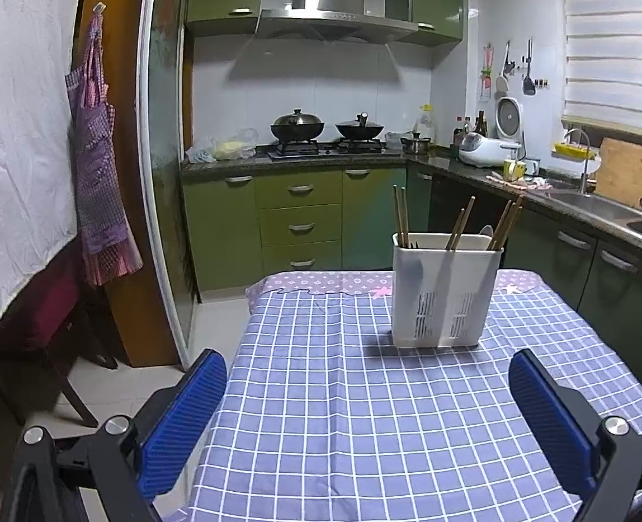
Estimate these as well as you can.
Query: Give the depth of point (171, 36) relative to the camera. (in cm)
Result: 135.4 cm
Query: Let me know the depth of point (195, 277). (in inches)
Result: 77.0 in
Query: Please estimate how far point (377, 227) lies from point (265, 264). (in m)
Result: 0.705 m
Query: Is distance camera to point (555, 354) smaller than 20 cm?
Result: no
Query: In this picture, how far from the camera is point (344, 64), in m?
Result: 2.108 m
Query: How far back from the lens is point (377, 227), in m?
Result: 2.062 m
